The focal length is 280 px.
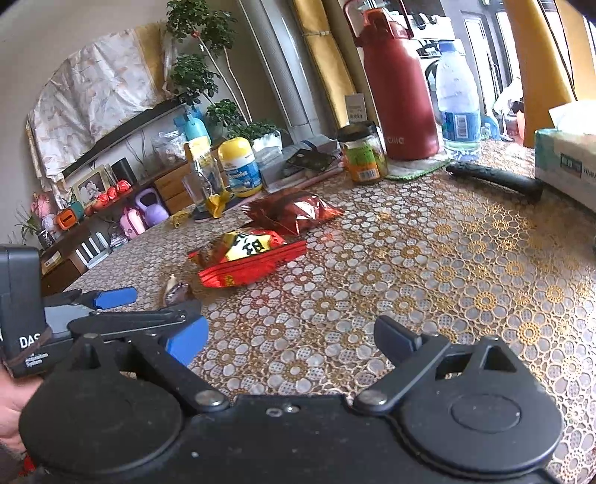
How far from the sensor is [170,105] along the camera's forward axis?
57.05 inches

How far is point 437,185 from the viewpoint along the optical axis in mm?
320

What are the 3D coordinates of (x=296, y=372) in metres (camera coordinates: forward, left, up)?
(0.185, -0.003, -0.084)

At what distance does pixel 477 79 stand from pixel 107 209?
8.612 ft

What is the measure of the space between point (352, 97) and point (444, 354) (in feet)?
1.663

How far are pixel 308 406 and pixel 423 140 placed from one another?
17.19 inches

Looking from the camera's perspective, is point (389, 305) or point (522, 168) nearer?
point (389, 305)

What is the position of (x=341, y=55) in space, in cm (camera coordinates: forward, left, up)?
(121.7, -26.5, 109.0)

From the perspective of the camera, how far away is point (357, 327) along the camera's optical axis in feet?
0.653

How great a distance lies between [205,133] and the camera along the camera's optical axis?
151.8 cm

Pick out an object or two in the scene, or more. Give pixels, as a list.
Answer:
- clear water bottle [456,101]

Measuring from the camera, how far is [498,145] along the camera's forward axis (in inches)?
14.18

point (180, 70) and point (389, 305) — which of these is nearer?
point (389, 305)

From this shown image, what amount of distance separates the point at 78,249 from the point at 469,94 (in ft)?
7.109

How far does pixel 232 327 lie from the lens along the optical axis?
0.245m

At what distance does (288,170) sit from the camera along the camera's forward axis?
49.2 centimetres

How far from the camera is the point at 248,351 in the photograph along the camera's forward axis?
0.706ft

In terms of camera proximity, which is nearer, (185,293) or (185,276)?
(185,293)
